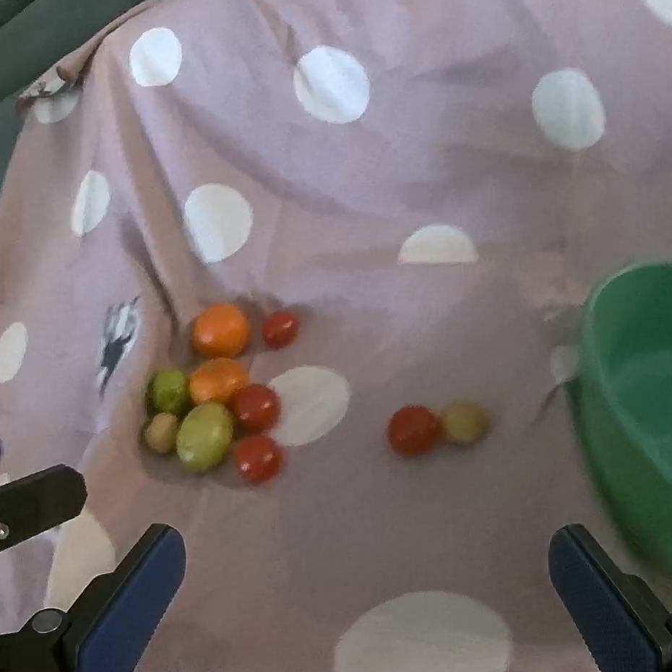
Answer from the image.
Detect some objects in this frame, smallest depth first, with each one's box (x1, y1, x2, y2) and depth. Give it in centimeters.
- red cherry tomato: [387, 405, 441, 457]; 24.0 cm
- green oval fruit: [440, 400, 490, 445]; 24.0 cm
- red cherry tomato: [233, 434, 283, 485]; 24.5 cm
- green oval fruit: [176, 402, 233, 474]; 25.2 cm
- green oval fruit: [143, 413, 179, 455]; 26.9 cm
- red cherry tomato: [229, 384, 280, 432]; 27.0 cm
- orange fruit: [189, 358, 249, 405]; 27.9 cm
- green oval fruit: [149, 369, 190, 417]; 28.4 cm
- orange fruit: [191, 303, 250, 358]; 32.1 cm
- red cherry tomato: [262, 310, 300, 350]; 33.2 cm

